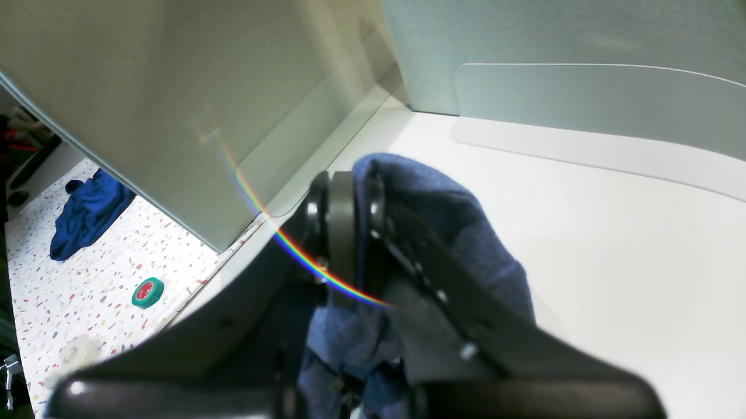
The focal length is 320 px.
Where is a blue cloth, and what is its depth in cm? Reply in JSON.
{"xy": [102, 196], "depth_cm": 73.4}
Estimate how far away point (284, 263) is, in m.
0.07
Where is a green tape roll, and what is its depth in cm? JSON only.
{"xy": [146, 295], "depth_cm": 52.8}
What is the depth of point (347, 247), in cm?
9.2
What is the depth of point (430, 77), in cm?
48.6
